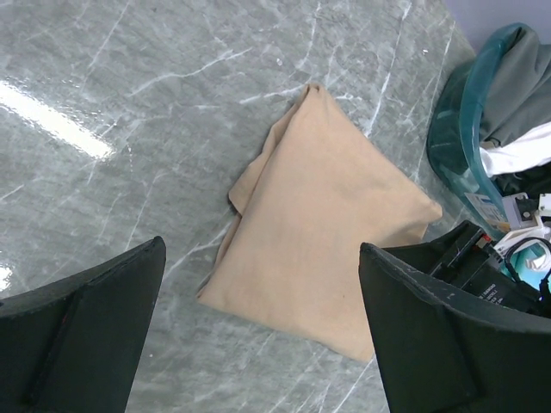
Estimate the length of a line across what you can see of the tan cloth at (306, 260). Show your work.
Actual size ≈ 22.5 cm
Edges: (274, 327), (366, 139)
Size in pixels = √((366 − 274)² + (327 − 139)²) = 209 px
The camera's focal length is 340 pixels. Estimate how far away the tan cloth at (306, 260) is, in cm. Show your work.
Distance = focal length × actual size / size in pixels = 340 × 22.5 / 209 = 36.6 cm
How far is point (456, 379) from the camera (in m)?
0.07
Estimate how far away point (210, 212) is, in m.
0.32
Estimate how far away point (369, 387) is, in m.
0.45
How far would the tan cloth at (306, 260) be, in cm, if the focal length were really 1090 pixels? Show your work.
Distance = focal length × actual size / size in pixels = 1090 × 22.5 / 209 = 117.3 cm
